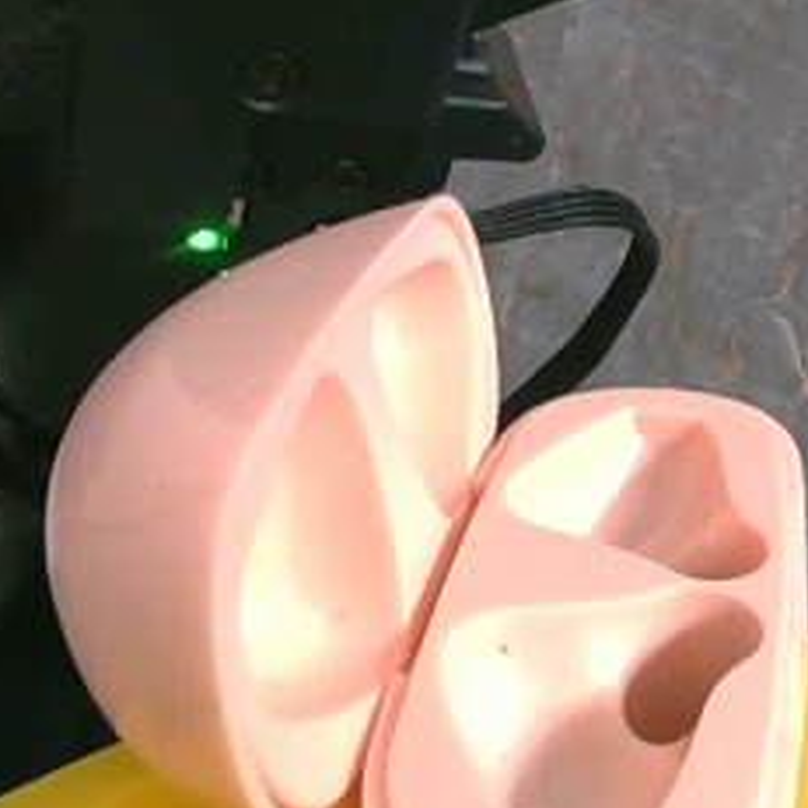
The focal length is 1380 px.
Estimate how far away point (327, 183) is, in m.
0.13
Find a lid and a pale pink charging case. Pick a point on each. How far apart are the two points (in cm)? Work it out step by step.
Lid: at (260, 543), depth ≈ 6.9 cm
Pale pink charging case: at (599, 718), depth ≈ 7.2 cm
Offset in the image plane ≈ 2.0 cm
Depth offset = 7.2 − 6.9 = 0.3 cm
Distance = √(offset in the image plane² + depth offset²) = √(2.0² + 0.3²) = 2.0 cm
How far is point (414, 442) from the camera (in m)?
0.09
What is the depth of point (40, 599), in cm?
19.9
